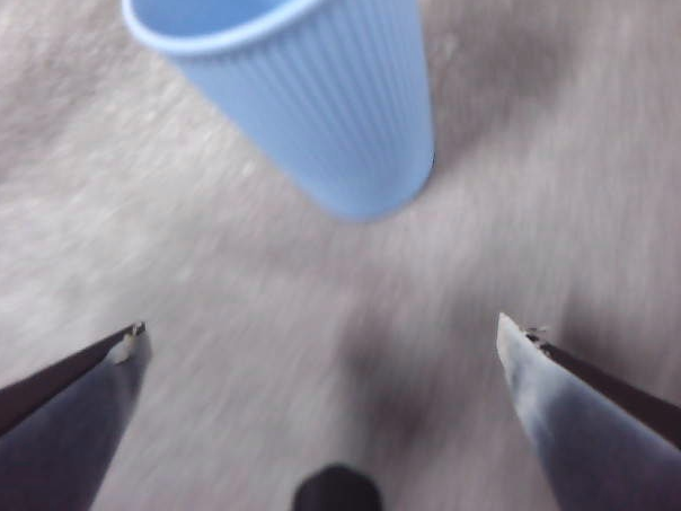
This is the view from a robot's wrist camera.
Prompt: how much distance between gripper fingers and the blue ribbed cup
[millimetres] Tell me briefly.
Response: The fingertips are 72 mm from the blue ribbed cup.

